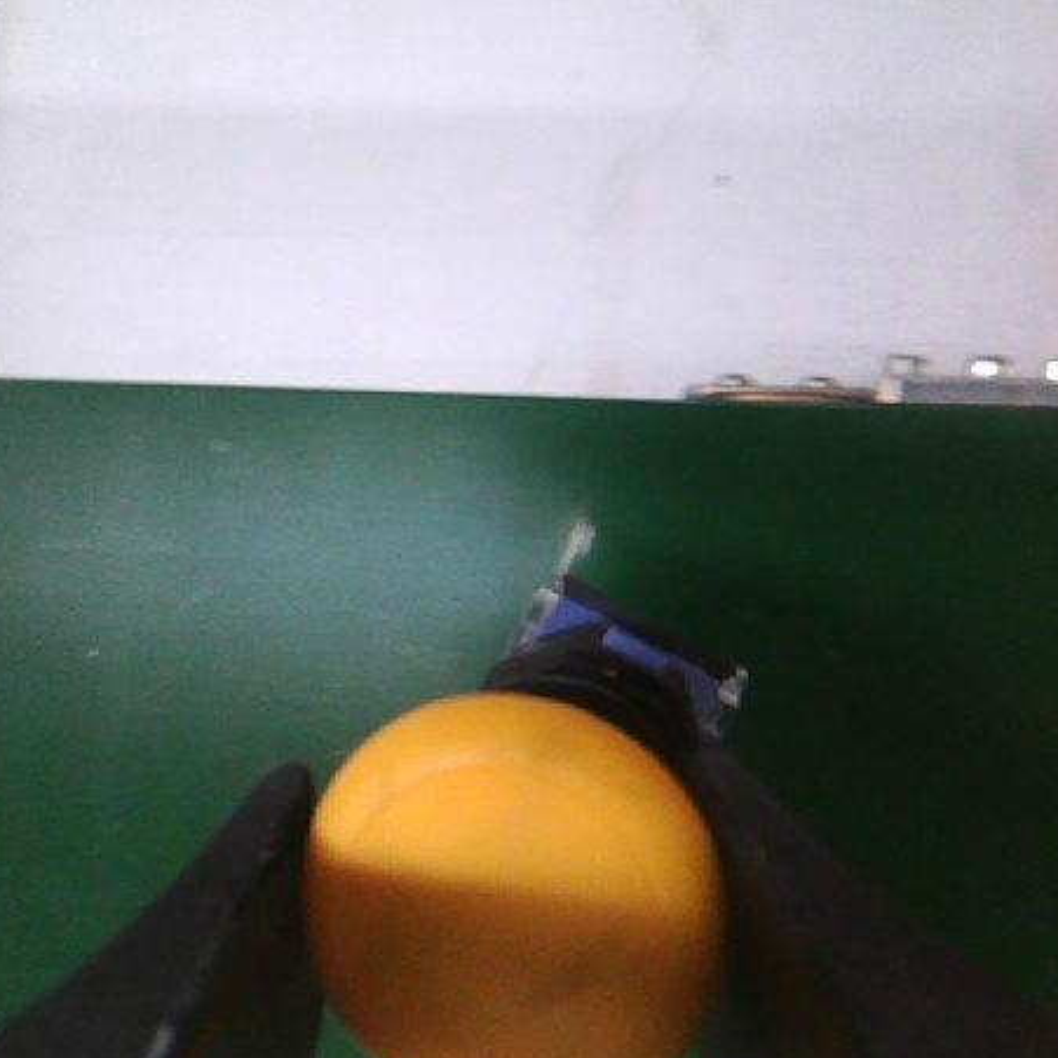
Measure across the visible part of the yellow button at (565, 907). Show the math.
True size ≈ 3.4 cm
Endpoints: (308, 907), (721, 907)
Size in pixels = 721 - 308 = 413 px
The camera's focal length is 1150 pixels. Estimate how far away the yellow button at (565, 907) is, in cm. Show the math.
Distance = focal length * true size / size in pixels = 1150 * 3.4 / 413 = 9.5 cm
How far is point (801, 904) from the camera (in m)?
0.083
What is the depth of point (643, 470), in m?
0.214
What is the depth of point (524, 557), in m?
0.217
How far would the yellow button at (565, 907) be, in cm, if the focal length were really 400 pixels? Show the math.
Distance = focal length * true size / size in pixels = 400 * 3.4 / 413 = 3.3 cm
